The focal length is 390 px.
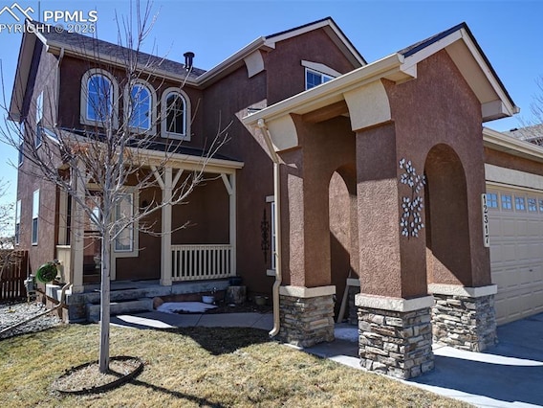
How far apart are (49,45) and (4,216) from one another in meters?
5.16

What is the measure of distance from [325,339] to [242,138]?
639 centimetres

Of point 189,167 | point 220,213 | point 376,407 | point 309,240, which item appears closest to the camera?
point 376,407

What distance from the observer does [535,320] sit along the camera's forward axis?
8.24m

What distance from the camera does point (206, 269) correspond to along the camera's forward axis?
10553mm

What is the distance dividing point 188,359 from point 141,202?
6.87 meters

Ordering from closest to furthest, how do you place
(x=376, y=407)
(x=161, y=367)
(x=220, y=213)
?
1. (x=376, y=407)
2. (x=161, y=367)
3. (x=220, y=213)

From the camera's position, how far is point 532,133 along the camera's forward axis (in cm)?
1596

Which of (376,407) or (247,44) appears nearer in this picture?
(376,407)

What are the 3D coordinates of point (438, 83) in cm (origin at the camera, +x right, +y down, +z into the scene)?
(251, -180, 581)

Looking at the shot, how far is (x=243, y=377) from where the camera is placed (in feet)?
16.0

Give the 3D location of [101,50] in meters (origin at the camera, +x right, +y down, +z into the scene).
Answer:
(-4.66, -4.23, 10.95)

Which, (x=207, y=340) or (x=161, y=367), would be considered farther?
(x=207, y=340)

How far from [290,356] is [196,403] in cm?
176

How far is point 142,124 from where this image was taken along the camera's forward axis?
11.8 meters

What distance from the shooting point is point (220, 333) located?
6982 mm

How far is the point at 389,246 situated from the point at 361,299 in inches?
32.3

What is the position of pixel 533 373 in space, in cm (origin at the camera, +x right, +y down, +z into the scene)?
(339, 218, 495)

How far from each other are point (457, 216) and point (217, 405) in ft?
14.7

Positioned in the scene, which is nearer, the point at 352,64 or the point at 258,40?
the point at 258,40

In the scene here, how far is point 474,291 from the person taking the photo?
5903 millimetres

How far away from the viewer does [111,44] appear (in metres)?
13.1

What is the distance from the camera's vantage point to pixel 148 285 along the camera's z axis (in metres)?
9.66
